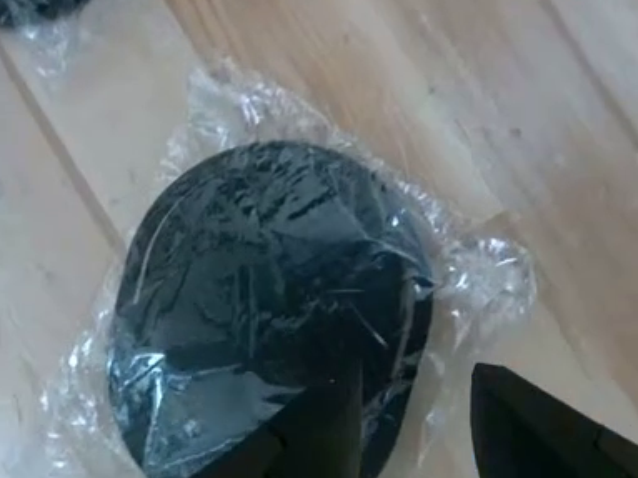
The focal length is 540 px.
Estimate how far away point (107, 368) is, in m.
0.138
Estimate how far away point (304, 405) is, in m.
0.082
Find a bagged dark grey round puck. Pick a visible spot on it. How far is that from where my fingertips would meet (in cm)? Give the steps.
Where the fingertips would meet: at (417, 379), depth ~ 10.9 cm
Bagged dark grey round puck: at (274, 293), depth ~ 12.9 cm
Ahead = object depth - fingertip depth = 12.9 - 10.9 = 2.0 cm
Right of the fingertips ~ -3.2 cm
Down from the fingertips ~ -1.7 cm
Straight-line distance = sqrt(ahead**2 + right**2 + down**2) = sqrt(2.0**2 + (-3.2)**2 + (-1.7)**2) = 4.1 cm
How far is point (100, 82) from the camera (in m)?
0.141
